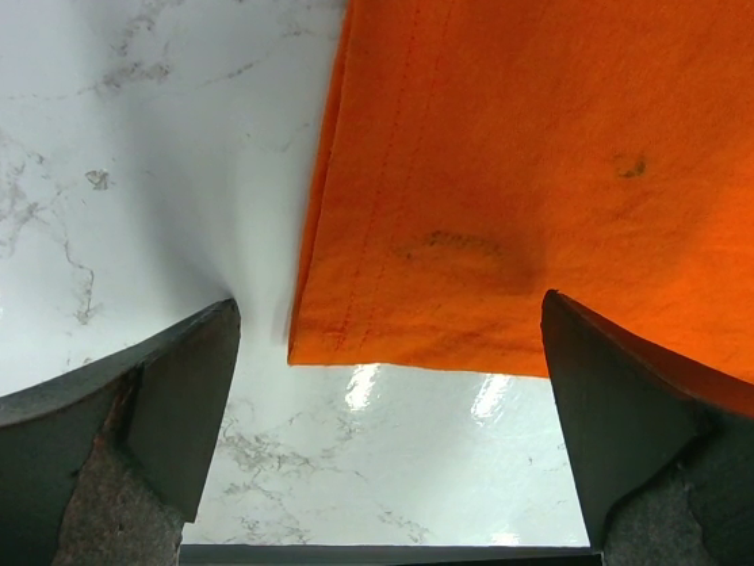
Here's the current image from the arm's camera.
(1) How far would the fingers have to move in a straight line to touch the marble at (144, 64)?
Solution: 8.5 cm
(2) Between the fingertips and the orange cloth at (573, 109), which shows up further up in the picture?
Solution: the orange cloth at (573, 109)
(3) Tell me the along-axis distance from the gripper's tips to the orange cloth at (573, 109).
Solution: 2.1 cm
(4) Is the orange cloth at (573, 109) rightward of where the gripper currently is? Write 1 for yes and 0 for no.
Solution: 1
